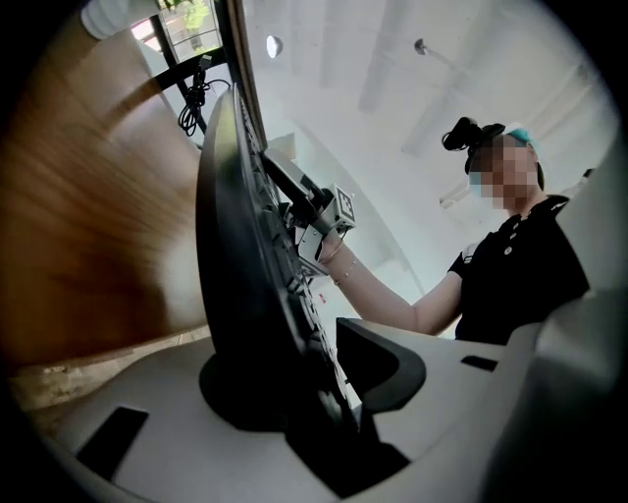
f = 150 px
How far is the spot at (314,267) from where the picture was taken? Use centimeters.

20.5

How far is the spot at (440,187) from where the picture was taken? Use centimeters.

198.7

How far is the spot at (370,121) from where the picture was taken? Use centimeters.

236.3

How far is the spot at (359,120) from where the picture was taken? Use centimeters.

235.8

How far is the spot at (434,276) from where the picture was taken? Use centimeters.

170.8

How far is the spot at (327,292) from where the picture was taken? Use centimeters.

299.9

